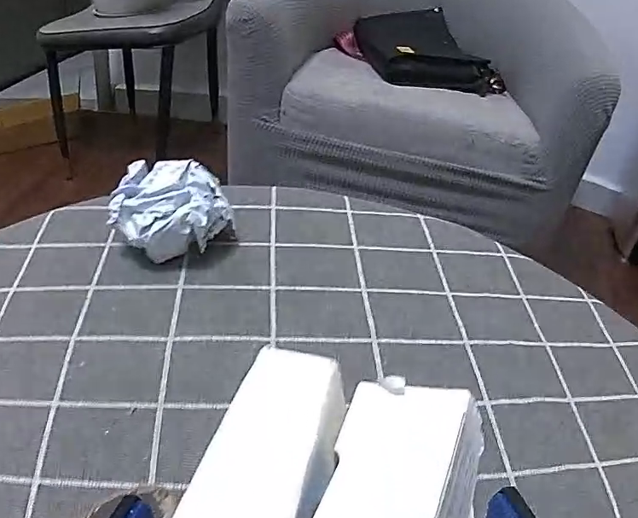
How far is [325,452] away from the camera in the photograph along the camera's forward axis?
0.12 meters

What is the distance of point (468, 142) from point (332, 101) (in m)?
0.26

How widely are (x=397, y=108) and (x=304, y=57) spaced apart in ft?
0.81

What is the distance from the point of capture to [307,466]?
0.357 feet

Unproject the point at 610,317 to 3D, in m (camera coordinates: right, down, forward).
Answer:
(0.154, 0.025, 0.245)

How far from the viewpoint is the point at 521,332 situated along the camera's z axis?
0.23 m

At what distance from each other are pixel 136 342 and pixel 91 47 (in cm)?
116.9

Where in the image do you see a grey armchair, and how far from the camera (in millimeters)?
(406, 122), 922 millimeters

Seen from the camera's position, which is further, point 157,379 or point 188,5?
point 188,5

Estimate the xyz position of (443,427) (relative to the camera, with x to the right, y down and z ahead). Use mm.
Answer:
(29, 39, 116)

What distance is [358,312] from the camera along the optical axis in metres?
0.23

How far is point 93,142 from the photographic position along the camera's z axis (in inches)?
60.77

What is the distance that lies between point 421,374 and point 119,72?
177.9cm

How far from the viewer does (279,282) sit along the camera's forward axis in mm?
236

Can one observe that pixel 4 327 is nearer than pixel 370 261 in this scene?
Yes

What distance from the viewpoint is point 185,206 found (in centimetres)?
22.6

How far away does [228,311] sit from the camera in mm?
218

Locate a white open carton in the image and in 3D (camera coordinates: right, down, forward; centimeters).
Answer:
[321,497], at (0.0, 5.3, 10.9)

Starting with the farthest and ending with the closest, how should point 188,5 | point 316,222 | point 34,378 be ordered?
point 188,5 → point 316,222 → point 34,378

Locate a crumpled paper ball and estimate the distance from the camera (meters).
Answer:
(171,212), 0.225 meters
